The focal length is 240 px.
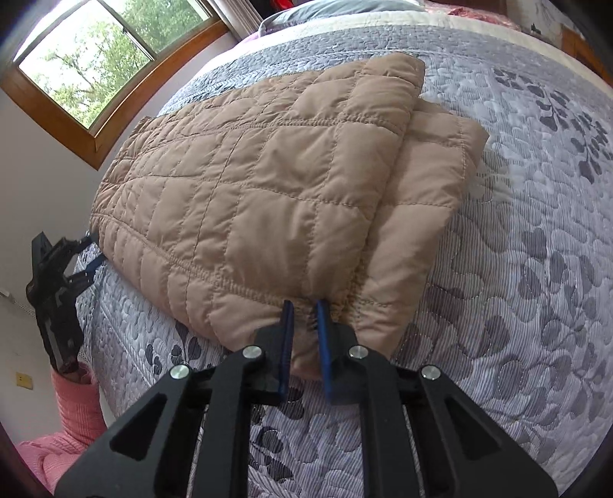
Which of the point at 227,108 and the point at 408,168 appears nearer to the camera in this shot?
the point at 408,168

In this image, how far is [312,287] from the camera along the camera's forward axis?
118 millimetres

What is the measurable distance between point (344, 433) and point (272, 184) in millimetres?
161

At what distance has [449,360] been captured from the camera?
0.349 feet

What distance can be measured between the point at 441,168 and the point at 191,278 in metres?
0.17

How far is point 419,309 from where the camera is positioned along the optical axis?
12.4 centimetres

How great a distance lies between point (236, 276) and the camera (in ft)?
0.44

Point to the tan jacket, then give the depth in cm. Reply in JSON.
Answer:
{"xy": [245, 199], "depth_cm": 14.5}

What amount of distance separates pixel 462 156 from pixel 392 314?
0.11 m

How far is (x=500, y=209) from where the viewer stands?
0.395ft

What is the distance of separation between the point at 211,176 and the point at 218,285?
3.51 inches

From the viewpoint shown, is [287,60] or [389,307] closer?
[389,307]

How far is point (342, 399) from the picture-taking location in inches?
2.59

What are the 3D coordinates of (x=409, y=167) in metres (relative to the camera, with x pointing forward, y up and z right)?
(0.125, 0.050, 0.060)

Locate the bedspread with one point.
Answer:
[517,238]

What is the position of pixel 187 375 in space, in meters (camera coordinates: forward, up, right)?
(0.061, -0.040, -0.039)

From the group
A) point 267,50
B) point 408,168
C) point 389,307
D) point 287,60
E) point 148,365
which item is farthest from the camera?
point 267,50

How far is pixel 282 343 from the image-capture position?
86mm

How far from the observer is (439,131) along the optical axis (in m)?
0.13
